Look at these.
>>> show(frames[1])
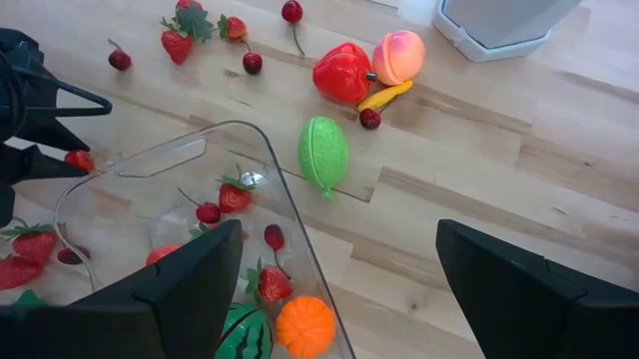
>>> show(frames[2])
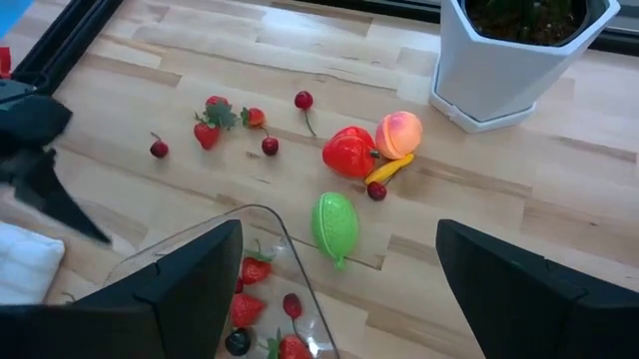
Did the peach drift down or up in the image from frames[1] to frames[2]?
down

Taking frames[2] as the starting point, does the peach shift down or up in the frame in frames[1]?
up

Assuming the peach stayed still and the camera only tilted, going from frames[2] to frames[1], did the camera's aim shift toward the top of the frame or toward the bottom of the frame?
toward the bottom of the frame

